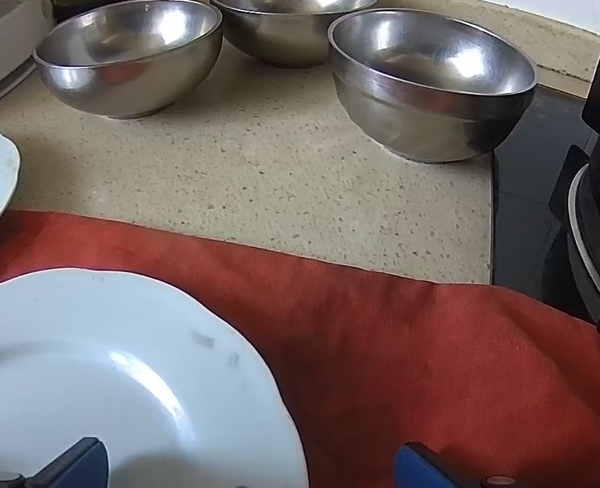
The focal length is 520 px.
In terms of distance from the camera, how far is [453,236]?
245 mm

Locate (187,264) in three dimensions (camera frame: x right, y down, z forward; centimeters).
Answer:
(-4.6, 0.8, 21.5)

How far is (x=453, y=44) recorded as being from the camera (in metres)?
0.293

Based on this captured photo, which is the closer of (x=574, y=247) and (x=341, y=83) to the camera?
(x=574, y=247)

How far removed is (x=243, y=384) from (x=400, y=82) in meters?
0.150

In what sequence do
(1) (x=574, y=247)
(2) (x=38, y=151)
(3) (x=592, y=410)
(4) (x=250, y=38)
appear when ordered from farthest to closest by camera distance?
(4) (x=250, y=38) > (2) (x=38, y=151) > (1) (x=574, y=247) > (3) (x=592, y=410)

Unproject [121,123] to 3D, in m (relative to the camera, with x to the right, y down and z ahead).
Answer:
(-0.109, -0.078, 0.312)

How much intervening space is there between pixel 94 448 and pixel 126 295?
0.079m

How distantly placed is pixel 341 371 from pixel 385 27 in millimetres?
212

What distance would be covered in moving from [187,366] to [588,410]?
13.1cm

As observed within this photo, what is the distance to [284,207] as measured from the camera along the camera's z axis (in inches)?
10.02

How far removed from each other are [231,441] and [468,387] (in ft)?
0.268

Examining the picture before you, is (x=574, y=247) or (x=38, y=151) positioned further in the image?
(x=38, y=151)

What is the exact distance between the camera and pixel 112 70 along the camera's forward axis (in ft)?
0.848

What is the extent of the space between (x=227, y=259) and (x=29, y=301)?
0.272 feet

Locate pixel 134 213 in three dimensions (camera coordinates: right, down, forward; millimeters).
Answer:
(-80, -16, 250)

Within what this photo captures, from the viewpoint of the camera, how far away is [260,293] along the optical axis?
207 millimetres

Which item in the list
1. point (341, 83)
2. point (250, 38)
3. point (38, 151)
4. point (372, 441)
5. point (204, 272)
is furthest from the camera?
point (250, 38)

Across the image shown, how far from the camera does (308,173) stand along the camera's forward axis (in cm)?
27.5

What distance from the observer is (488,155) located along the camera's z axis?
29.6 cm

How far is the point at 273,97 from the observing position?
334mm

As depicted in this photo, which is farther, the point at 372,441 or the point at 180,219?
the point at 180,219

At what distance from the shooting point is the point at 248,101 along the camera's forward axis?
0.329 metres
